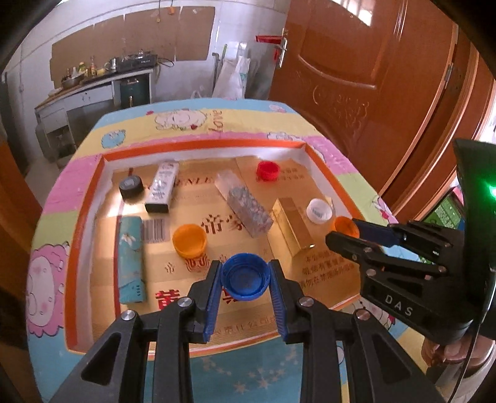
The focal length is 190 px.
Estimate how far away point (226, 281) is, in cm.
11.0
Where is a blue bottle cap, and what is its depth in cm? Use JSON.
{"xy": [245, 284], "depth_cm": 11.4}
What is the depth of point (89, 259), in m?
0.133
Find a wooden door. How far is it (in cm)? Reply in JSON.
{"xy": [356, 72], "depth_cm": 42.3}
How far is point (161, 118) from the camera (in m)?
0.330
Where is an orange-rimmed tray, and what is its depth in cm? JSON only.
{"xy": [201, 143], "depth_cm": 23.1}
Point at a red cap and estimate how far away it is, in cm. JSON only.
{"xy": [267, 170], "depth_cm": 25.2}
